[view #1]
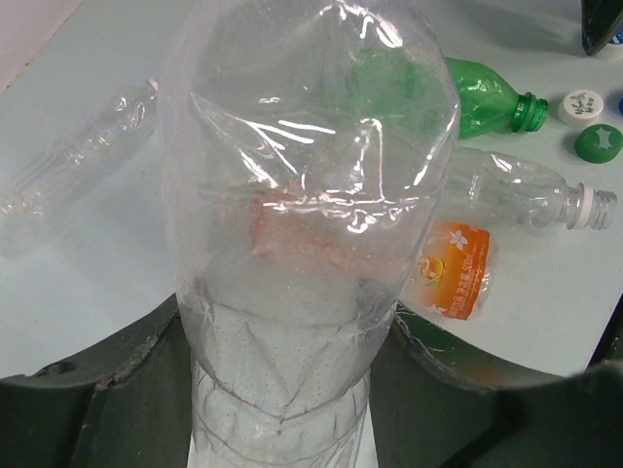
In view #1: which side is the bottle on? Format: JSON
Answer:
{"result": "right"}
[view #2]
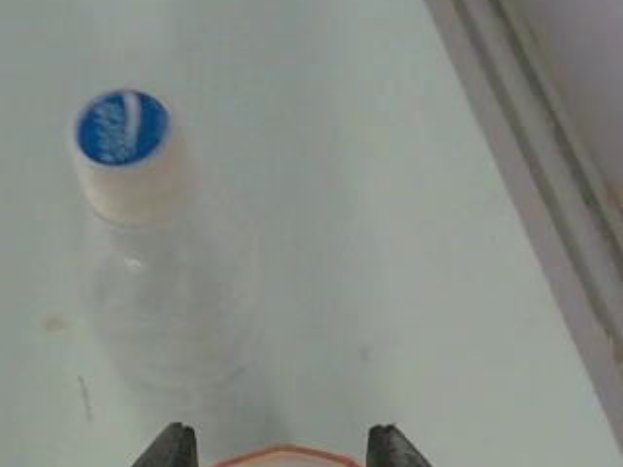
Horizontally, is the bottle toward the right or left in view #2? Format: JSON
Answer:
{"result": "left"}
